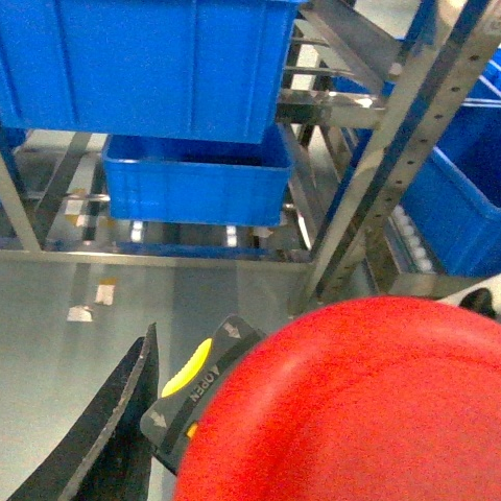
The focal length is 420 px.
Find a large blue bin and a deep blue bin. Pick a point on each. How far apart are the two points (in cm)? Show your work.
Large blue bin: pixel (159, 68), depth: about 45.1 cm
Deep blue bin: pixel (161, 180), depth: about 93.8 cm
Offset in the image plane: about 6.2 cm
Depth offset = 93.8 - 45.1 = 48.7 cm
Straight-line distance = sqrt(offset in the image plane^2 + depth offset^2) = sqrt(6.2^2 + 48.7^2) = 49.1 cm
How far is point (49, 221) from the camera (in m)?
1.017
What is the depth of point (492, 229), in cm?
75.6
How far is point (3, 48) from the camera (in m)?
0.430
